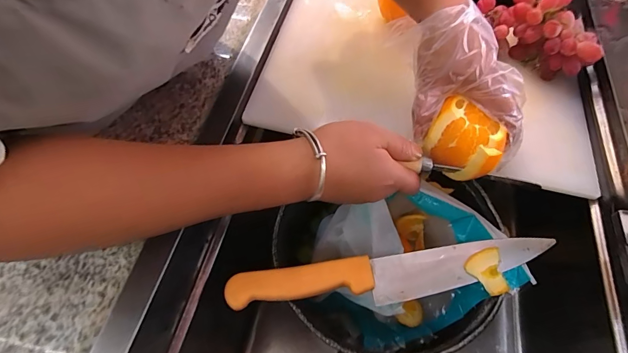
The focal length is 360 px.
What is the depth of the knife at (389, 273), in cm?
32.5
